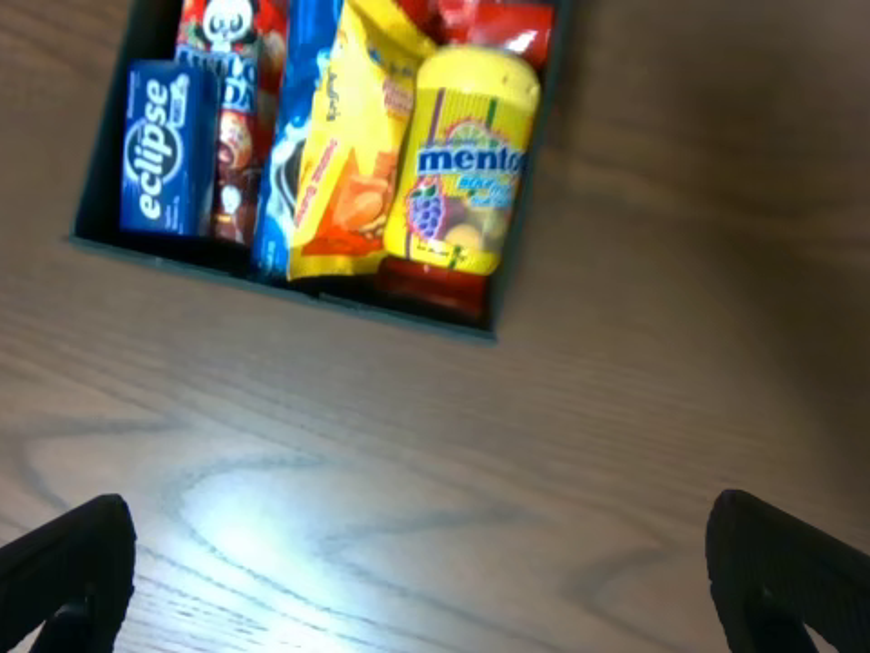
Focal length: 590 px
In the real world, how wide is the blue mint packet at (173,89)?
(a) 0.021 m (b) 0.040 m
(b)
